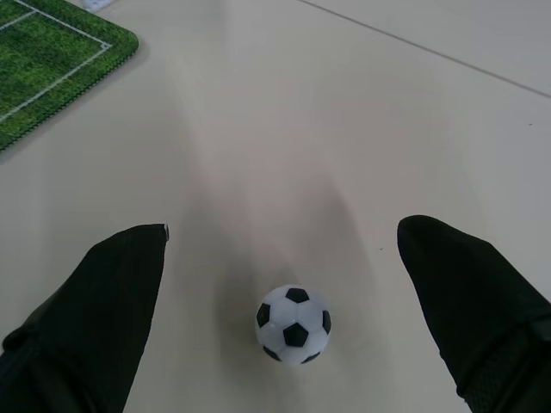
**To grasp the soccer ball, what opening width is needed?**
~2.4 centimetres.

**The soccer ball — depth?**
~10.8 centimetres.

